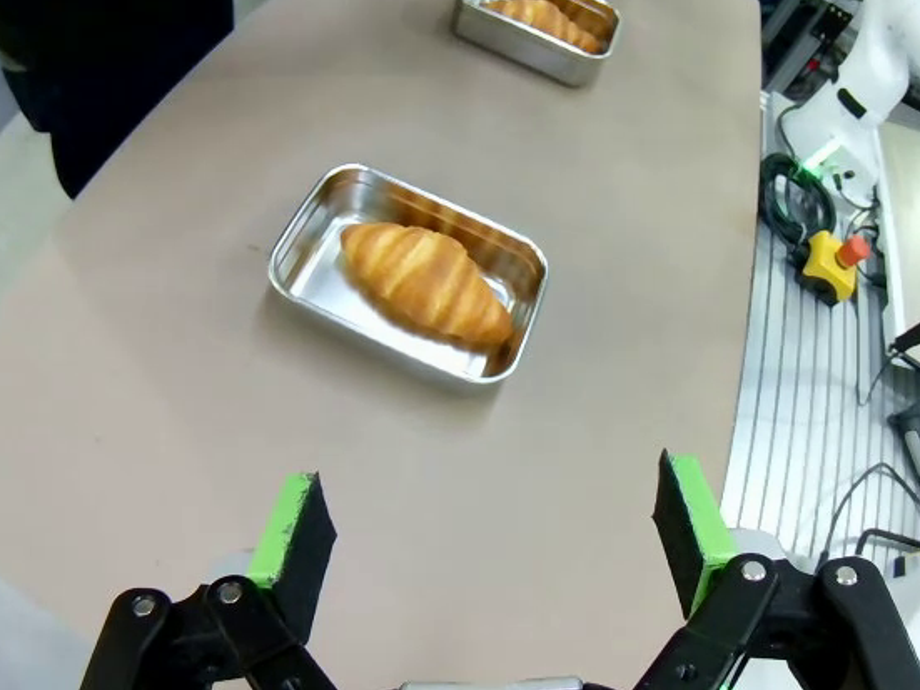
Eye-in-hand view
Prompt: If you measured the golden croissant seen at <421, 276> with a tape, what would you get along its longest side (cm)? No need to be exact. Write numbers in words.
Response: Thirteen centimetres.

Prompt: How broad is the golden croissant seen at <421, 276> (cm)? No need to be exact. Write numbers in words.
Response: Seven centimetres.

